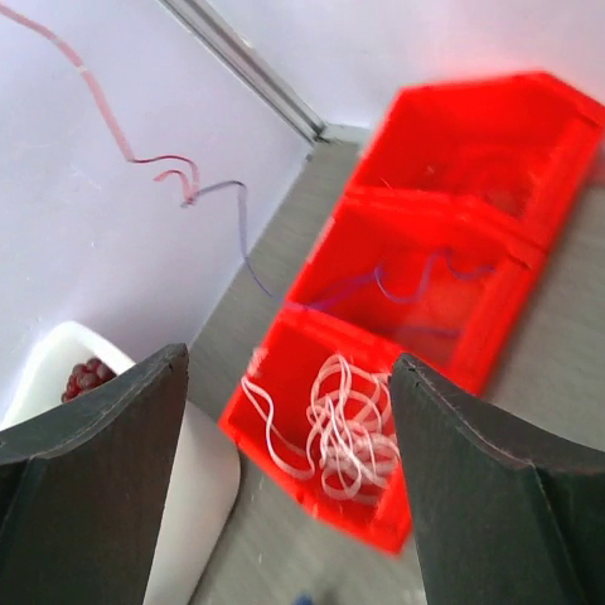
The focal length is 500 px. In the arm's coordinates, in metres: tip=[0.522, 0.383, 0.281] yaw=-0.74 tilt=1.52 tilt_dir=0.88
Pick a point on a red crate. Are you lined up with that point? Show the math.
Red crate: at (511, 144)
Where the gripper would land if lowered straight down: (550, 516)
Error right in the picture ≈ 0.059 m, ignoring height (the point only appears left of the landing spot because of the viewpoint)
Error up in the picture ≈ 0.303 m
Picture right, in the arm's axes = (cos(yaw), sin(yaw)) = (cos(-0.74), sin(-0.74)) = (0.738, -0.674)
Picture up, in the arm's axes = (-sin(yaw), cos(yaw)) = (0.674, 0.738)
Move = error right · picture right + error up · picture up = 0.059 · (0.738, -0.674) + 0.303 · (0.674, 0.738) = (0.248, 0.184) m
New position = tip + move = (0.522, 0.383) + (0.248, 0.184) = (0.770, 0.567) m
Distance to move = √(0.248² + 0.184²) = 0.309 m
Lined up (within 0.02 m)? 0.309 ≥ 0.02, so no
